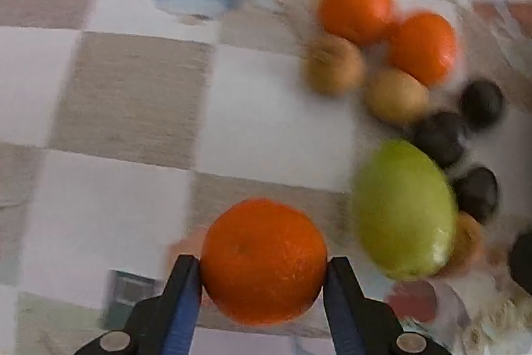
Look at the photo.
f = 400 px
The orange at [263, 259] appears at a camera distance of 10.7 centimeters.
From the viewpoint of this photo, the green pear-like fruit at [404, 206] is 13.2 centimeters away.
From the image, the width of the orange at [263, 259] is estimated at 3.6 centimeters.
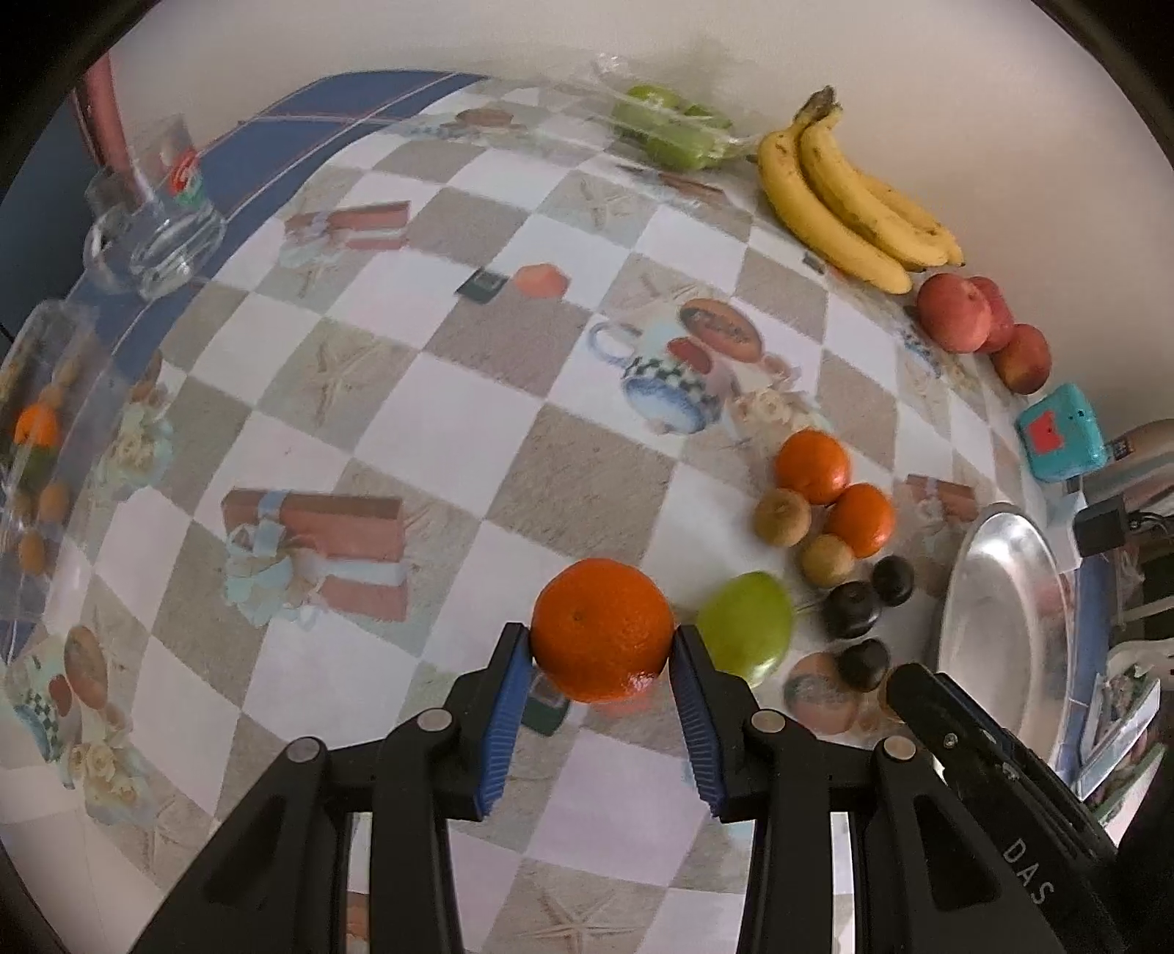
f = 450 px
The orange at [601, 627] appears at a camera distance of 10.6 centimeters.
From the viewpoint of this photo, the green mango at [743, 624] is 15.3 centimeters away.
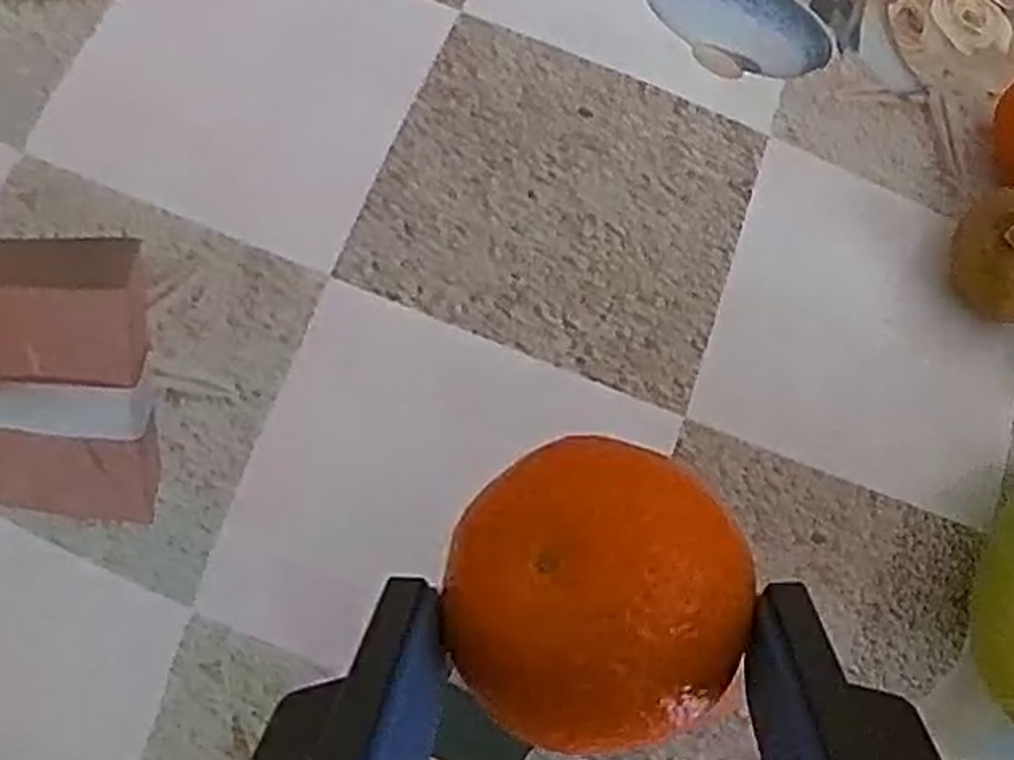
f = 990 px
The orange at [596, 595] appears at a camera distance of 10.6 centimeters.
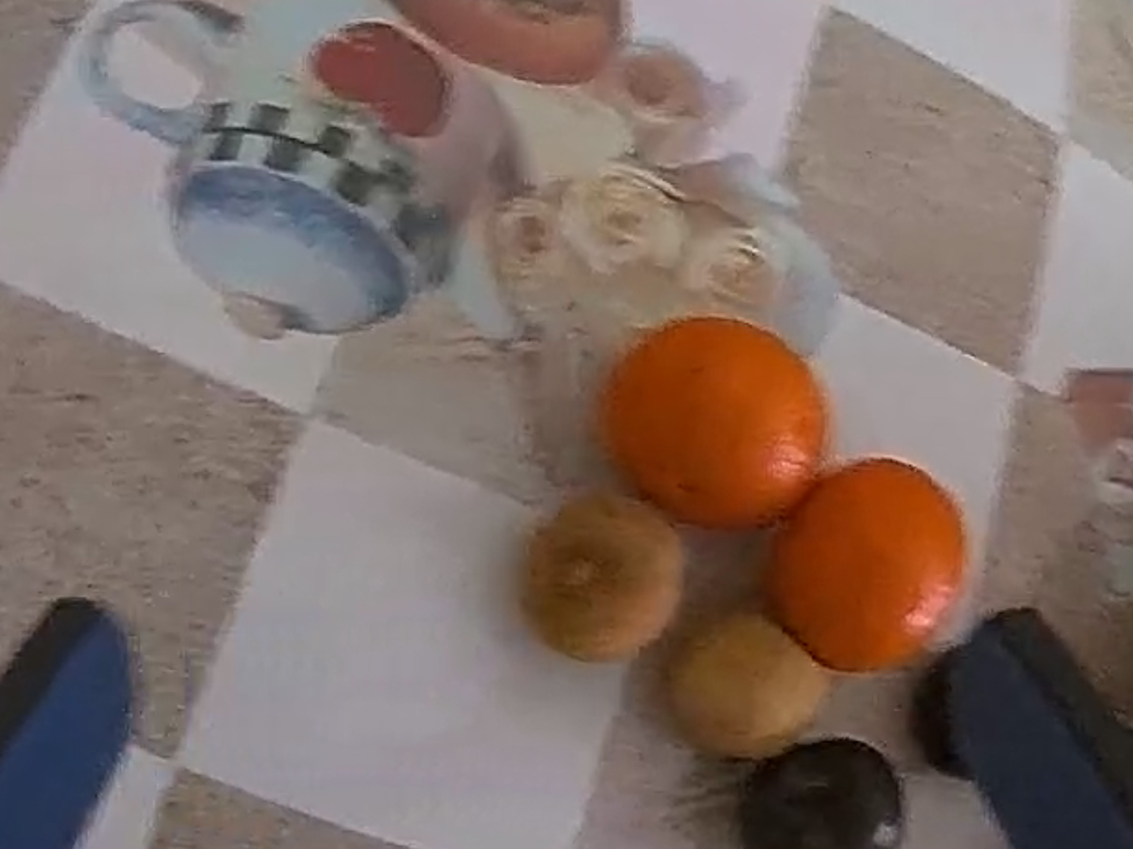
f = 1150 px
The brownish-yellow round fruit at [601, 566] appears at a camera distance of 16.9 centimeters.
